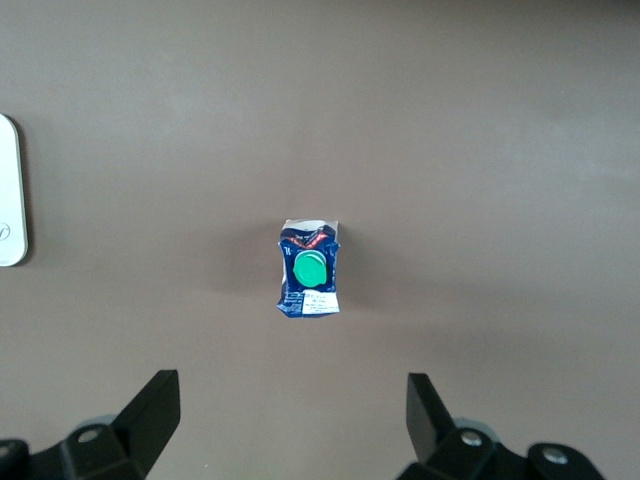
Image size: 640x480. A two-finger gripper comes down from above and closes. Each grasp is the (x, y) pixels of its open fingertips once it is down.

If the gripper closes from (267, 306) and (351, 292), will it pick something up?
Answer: Yes

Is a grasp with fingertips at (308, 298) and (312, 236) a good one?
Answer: No

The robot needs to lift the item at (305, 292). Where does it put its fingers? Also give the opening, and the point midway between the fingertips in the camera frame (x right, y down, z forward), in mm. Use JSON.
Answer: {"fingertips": [[275, 274], [345, 272]], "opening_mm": 70, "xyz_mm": [-12, 32, 393]}

